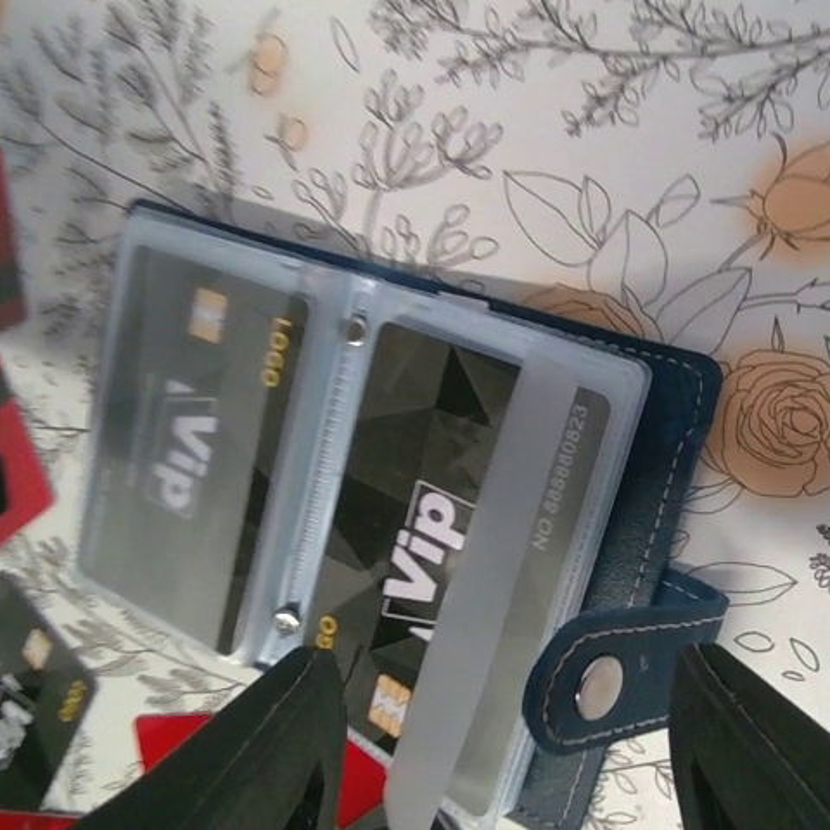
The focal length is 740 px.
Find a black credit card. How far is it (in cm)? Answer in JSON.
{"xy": [210, 329], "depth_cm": 16.7}
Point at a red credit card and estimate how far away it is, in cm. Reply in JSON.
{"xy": [362, 794], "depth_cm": 17.5}
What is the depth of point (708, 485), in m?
0.14
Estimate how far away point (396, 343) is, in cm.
15.0
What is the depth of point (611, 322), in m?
0.14
